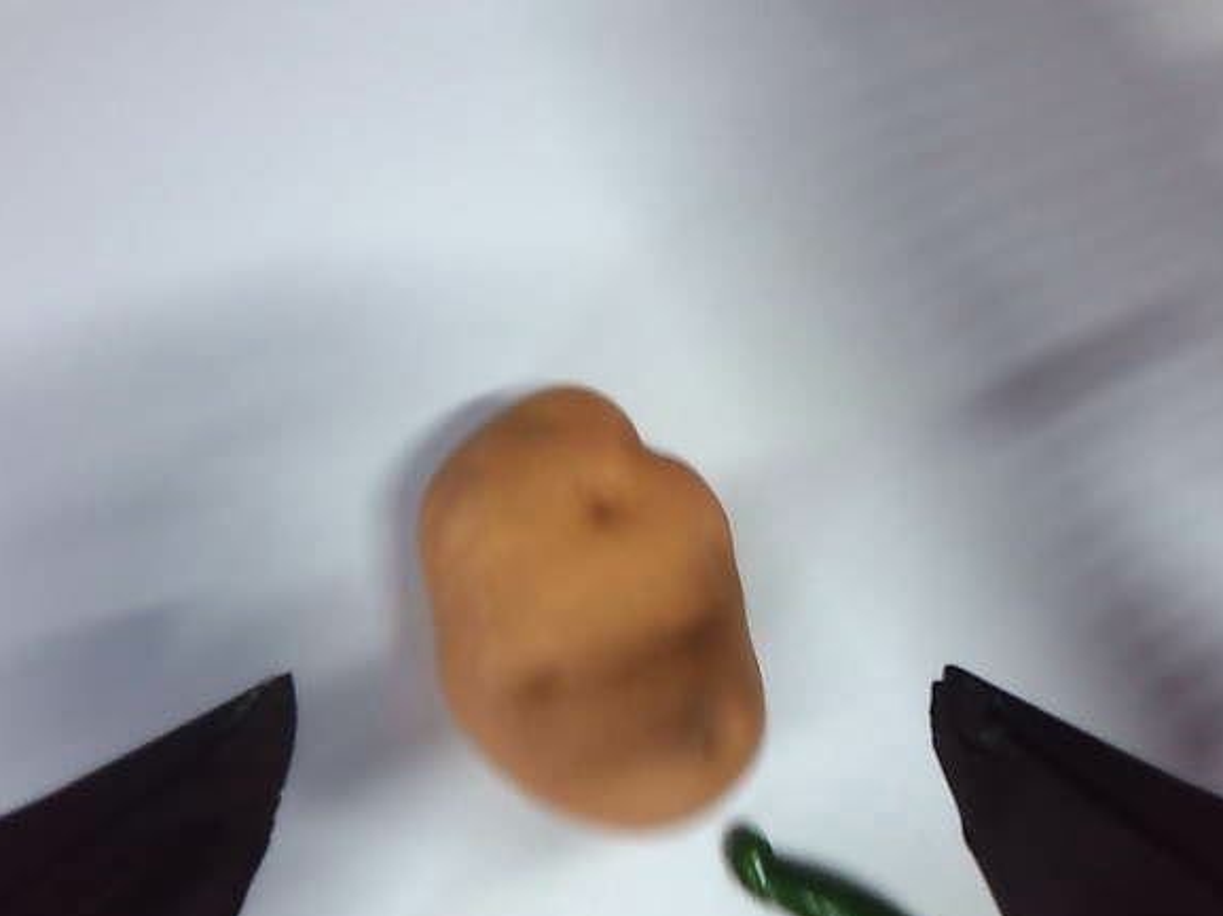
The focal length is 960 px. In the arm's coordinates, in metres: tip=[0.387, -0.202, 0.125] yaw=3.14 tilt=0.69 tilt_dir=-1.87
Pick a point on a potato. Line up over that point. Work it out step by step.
Potato: pixel (589, 603)
Where the gripper would land: (562, 728)
Error right in the picture ≈ 0.005 m
Error up in the picture ≈ 0.023 m
Picture right, in the arm's axes = (cos(yaw), sin(yaw)) = (cos(3.14), sin(3.14)) = (-1.000, 0.002)
Picture up, in the arm's axes = (-sin(yaw), cos(yaw)) = (-0.002, -1.000)
Move = error right × picture right + error up × picture up = 0.005 × (-1.000, 0.002) + 0.023 × (-0.002, -1.000) = (-0.005, -0.023) m
New position = tip + move = (0.387, -0.202) + (-0.005, -0.023) = (0.382, -0.225) m
Length of the move = √((-0.005)² + (-0.023)²) = 0.024 m
Already lined up (within 0.02 m)? 0.024 ≥ 0.02, so no
